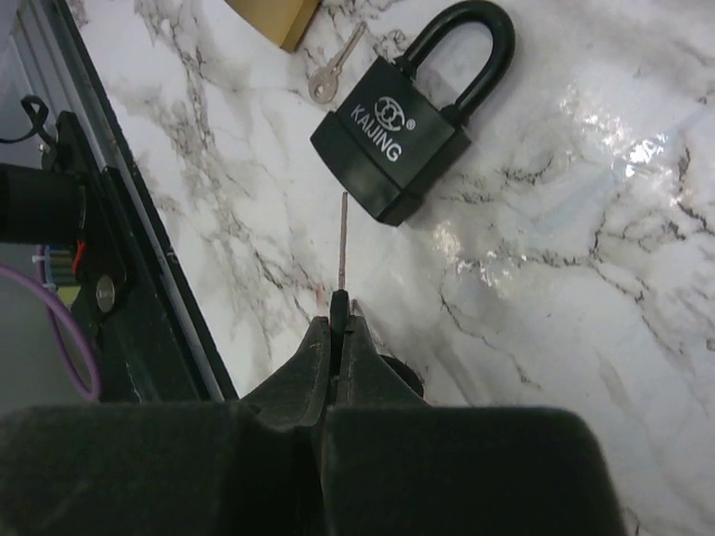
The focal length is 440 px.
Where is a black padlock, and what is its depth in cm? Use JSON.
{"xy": [388, 144], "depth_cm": 17.3}
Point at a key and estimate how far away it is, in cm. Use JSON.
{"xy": [324, 80], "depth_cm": 22.6}
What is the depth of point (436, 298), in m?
0.190
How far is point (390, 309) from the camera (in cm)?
20.4
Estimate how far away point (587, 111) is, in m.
0.155
